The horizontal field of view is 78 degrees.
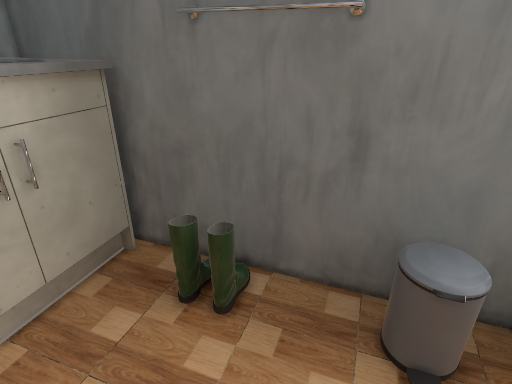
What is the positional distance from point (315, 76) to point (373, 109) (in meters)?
0.225

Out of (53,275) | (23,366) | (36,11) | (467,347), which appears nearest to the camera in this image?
(23,366)

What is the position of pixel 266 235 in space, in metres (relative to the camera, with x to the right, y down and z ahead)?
(0.047, 0.195, 1.415)

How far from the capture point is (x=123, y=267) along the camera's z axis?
150.7cm

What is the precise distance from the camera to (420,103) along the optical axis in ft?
3.288

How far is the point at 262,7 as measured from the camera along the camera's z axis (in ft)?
3.228

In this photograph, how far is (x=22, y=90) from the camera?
0.996 meters

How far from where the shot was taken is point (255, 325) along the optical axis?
1199 millimetres

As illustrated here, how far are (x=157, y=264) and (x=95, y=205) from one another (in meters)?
0.404

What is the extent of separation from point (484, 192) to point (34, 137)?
1.502 metres

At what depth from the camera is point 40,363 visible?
1.050 m

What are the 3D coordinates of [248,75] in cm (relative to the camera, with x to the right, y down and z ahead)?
(-2.8, -42.8, 116.0)

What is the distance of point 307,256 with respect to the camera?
1382 millimetres

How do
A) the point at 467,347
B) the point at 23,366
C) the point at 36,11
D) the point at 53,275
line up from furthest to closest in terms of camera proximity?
the point at 36,11 → the point at 53,275 → the point at 467,347 → the point at 23,366

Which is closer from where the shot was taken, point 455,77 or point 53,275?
point 455,77

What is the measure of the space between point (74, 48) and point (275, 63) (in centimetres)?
92.2

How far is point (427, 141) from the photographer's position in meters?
1.038

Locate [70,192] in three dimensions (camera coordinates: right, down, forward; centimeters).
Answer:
(-71.5, 0.2, 121.7)

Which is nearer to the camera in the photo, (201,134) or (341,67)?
(341,67)

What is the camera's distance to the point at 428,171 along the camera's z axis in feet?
3.520

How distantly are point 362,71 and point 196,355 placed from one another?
1.100 meters

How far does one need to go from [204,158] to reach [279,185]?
0.350 m

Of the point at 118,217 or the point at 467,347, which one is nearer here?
the point at 467,347
